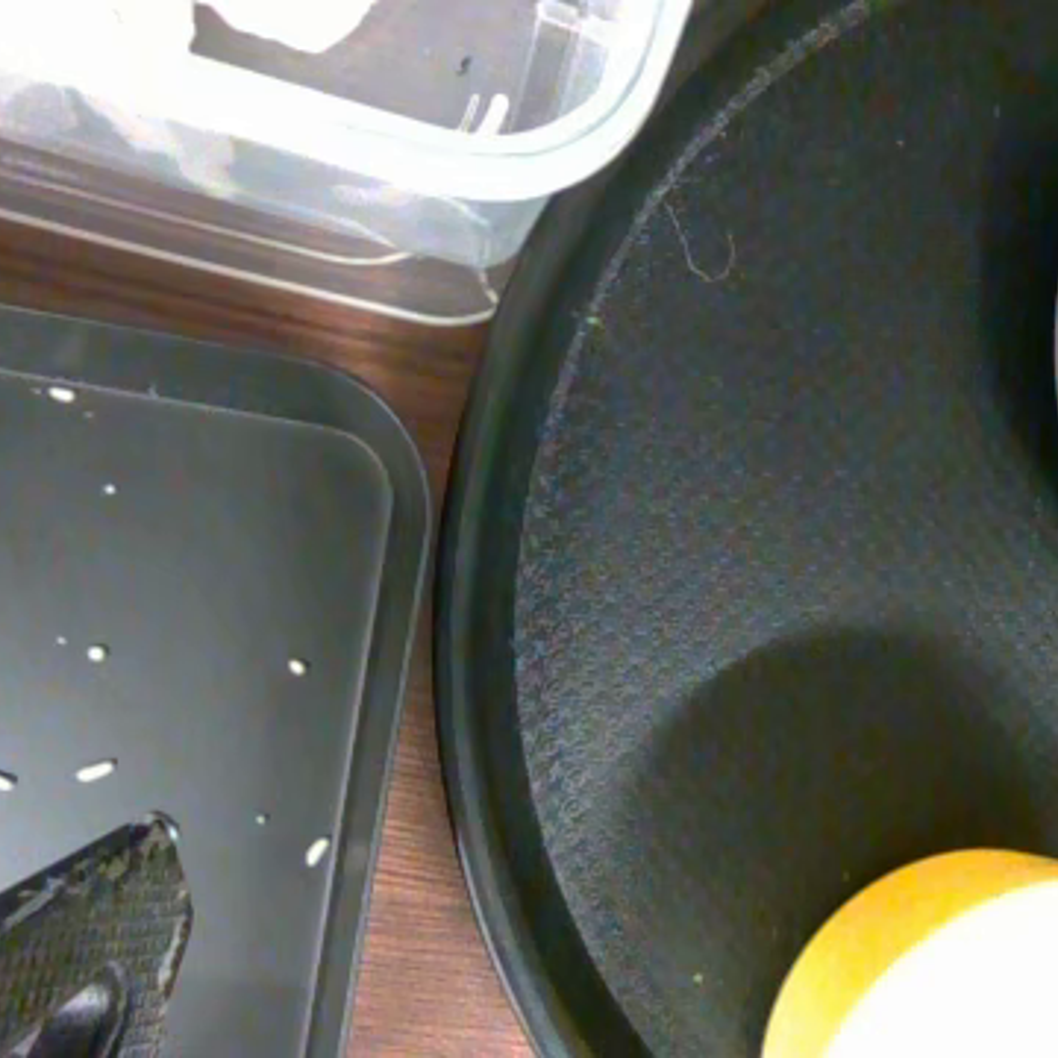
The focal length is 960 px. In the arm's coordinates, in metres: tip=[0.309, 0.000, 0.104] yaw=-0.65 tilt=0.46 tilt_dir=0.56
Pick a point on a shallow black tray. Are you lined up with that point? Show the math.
Shallow black tray: at (230, 562)
Spot straight below the gripper: (563, 672)
Error right in the image ≈ -0.067 m
Error up in the image ≈ 0.024 m
Image right, in the arm's axes = (cos(yaw), sin(yaw)) = (cos(-0.65), sin(-0.65)) = (0.796, -0.605)
Image up, in the arm's axes = (-sin(yaw), cos(yaw)) = (0.605, 0.796)
Move = error right × image right + error up × image up = -0.067 × (0.796, -0.605) + 0.024 × (0.605, 0.796) = (-0.039, 0.060) m
Goal = tip + move = (0.309, 0.000) + (-0.039, 0.060) = (0.270, 0.060) m
Length of the move = √((-0.039)² + 0.060²) = 0.072 m
Lined up (within 0.02 m)? 0.072 ≥ 0.02, so no
